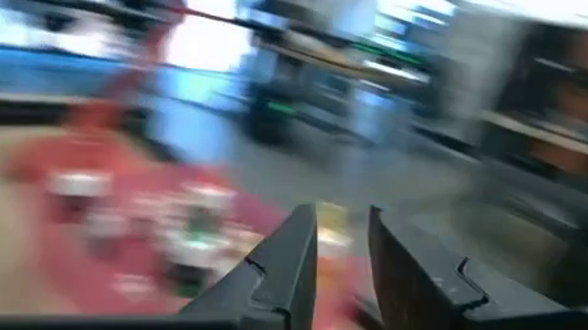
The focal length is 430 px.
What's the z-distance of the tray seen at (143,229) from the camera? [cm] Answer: roughly 39 cm
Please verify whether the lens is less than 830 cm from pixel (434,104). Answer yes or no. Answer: yes
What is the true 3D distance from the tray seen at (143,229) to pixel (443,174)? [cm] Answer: roughly 373 cm
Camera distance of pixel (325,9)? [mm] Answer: roughly 3914 mm
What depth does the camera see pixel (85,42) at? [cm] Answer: roughly 418 cm
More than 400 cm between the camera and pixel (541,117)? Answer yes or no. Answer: no
